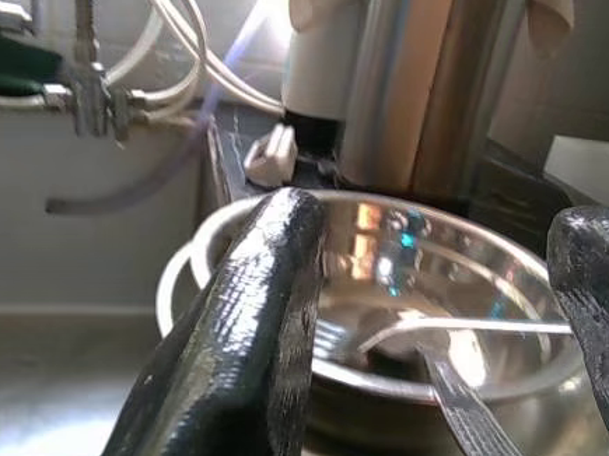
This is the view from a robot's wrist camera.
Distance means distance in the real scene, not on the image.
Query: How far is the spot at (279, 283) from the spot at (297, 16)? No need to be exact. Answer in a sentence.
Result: Measured point to point, the spot at (279, 283) and the spot at (297, 16) are 0.45 m apart.
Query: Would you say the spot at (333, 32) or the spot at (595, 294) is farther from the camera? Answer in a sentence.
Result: Checking the spot at (333, 32) against the spot at (595, 294), the farther from the camera turns out to be the spot at (333, 32).
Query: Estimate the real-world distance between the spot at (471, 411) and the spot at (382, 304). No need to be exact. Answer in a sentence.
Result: The direct distance between the spot at (471, 411) and the spot at (382, 304) works out to 0.10 m.
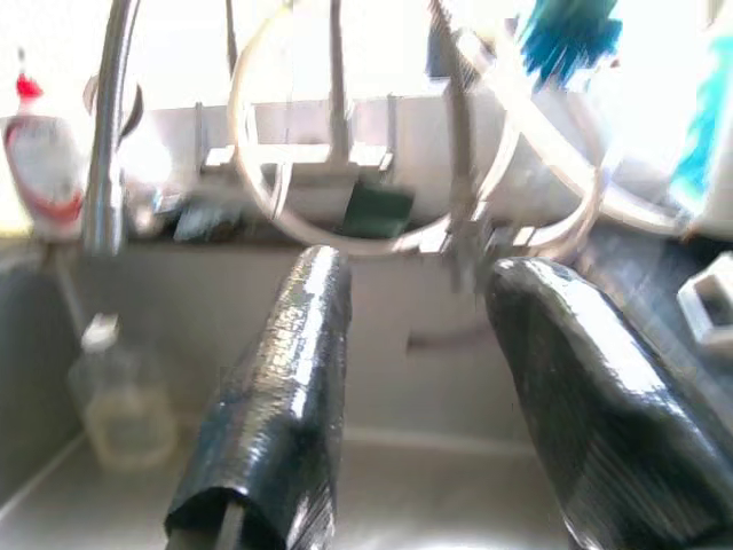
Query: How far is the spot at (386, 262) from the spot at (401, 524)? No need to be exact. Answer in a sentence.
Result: Measured point to point, the spot at (386, 262) and the spot at (401, 524) are 0.24 m apart.
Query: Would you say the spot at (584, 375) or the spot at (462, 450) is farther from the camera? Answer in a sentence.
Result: Checking the spot at (584, 375) against the spot at (462, 450), the farther from the camera turns out to be the spot at (462, 450).
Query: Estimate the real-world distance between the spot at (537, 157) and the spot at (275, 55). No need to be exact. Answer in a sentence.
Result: The direct distance between the spot at (537, 157) and the spot at (275, 55) works out to 0.26 m.
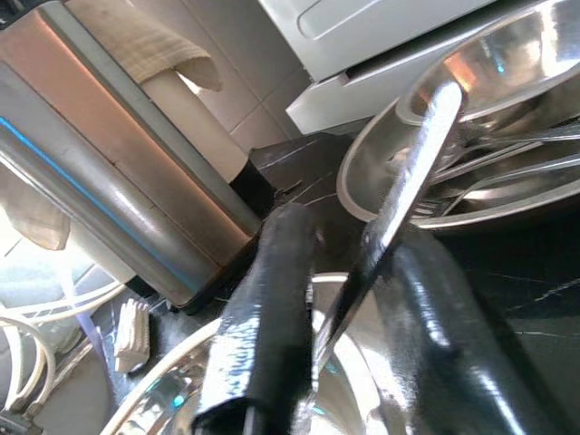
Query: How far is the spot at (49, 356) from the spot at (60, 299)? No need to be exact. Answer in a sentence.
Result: Measured point to point, the spot at (49, 356) and the spot at (60, 299) are 0.09 m apart.
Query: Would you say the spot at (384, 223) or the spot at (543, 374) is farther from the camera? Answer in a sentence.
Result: Checking the spot at (384, 223) against the spot at (543, 374), the farther from the camera turns out to be the spot at (543, 374).
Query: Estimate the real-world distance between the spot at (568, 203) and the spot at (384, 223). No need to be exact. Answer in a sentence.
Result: The direct distance between the spot at (568, 203) and the spot at (384, 223) works out to 0.09 m.
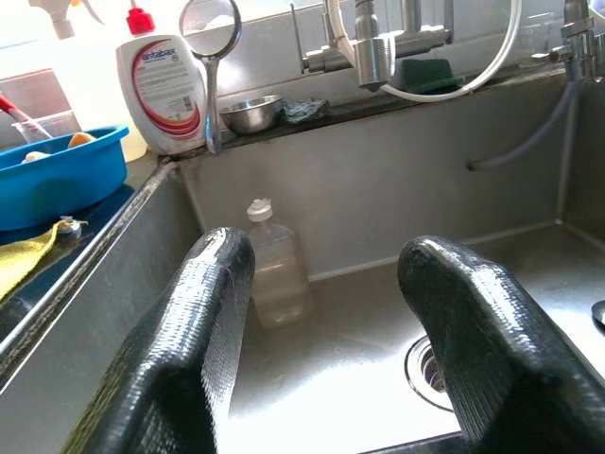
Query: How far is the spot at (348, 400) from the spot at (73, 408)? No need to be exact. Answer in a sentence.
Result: Measured point to point, the spot at (348, 400) and the spot at (73, 408) are 0.28 m apart.
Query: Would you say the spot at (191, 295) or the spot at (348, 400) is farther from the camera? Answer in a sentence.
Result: Checking the spot at (191, 295) against the spot at (348, 400), the farther from the camera turns out to be the spot at (348, 400).
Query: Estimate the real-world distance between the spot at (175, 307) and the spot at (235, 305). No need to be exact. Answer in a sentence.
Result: The direct distance between the spot at (175, 307) and the spot at (235, 305) works out to 0.02 m.
